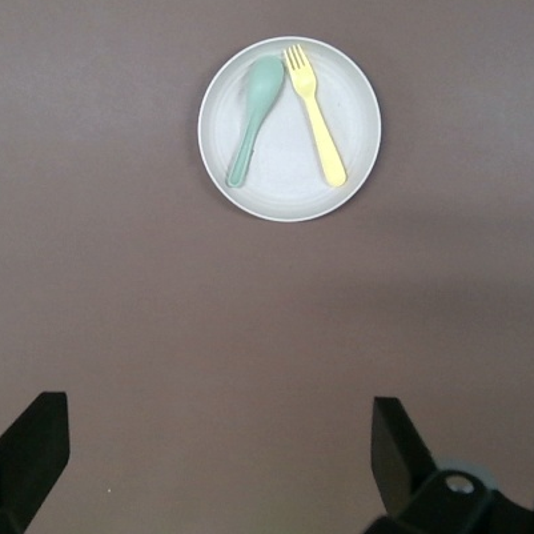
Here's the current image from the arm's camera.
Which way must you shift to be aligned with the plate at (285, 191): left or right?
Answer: right
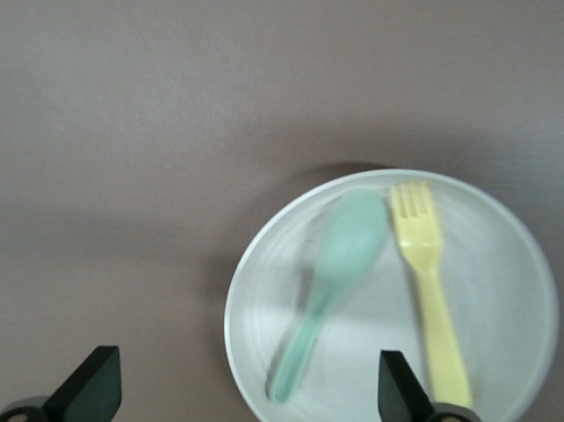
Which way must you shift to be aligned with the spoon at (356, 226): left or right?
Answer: right
